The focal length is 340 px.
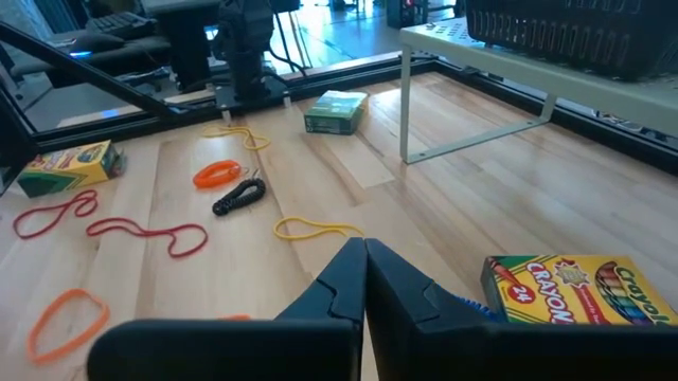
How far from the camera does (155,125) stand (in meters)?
0.564

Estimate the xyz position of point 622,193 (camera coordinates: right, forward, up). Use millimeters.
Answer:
(285, 338, 0)

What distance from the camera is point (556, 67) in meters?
0.203

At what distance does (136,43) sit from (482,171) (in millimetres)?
929

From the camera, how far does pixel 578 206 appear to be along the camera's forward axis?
32.8 centimetres

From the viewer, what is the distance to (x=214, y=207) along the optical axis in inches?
14.52

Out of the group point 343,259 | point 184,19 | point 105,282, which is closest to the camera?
point 343,259

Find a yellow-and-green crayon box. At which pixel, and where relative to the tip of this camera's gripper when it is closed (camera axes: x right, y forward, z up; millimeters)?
(577, 291), offset (146, 111, -46)

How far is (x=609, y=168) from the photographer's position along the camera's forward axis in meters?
0.372

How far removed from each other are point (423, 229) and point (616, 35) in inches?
7.85

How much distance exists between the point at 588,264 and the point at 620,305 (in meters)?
0.034

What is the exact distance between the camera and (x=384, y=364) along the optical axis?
0.079 meters

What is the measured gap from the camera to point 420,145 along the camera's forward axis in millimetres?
452

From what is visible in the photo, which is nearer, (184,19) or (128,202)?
(128,202)

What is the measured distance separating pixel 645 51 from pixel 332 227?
253mm

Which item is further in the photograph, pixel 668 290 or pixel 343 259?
pixel 668 290

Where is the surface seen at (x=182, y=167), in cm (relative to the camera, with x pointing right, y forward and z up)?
(-20.8, 46.3, 3.4)

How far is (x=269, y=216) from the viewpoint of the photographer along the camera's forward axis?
36.0 centimetres
